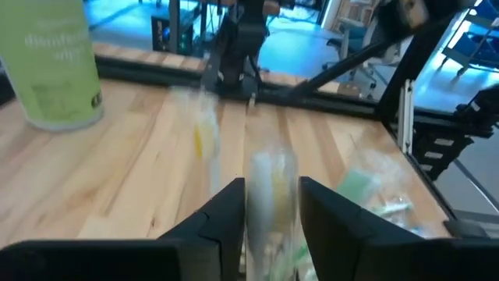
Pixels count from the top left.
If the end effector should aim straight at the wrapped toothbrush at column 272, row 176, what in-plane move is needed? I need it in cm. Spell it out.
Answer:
Left by zero centimetres; up by one centimetre.
